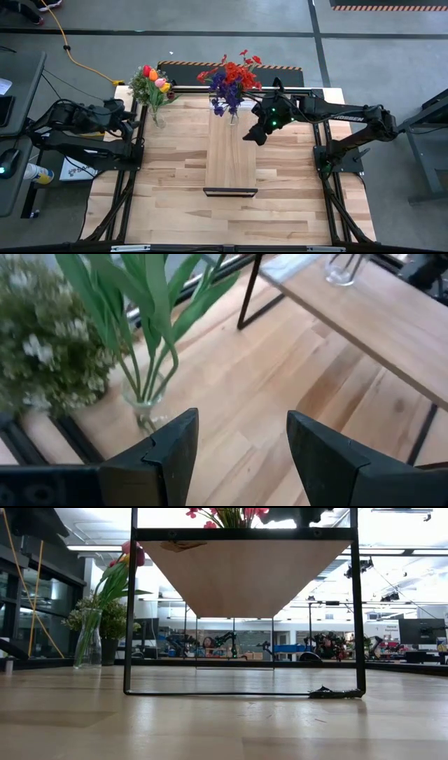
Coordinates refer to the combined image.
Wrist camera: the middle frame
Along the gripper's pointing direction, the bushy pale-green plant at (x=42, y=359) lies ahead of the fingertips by 92 mm.
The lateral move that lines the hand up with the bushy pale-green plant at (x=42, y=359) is 169 mm left.
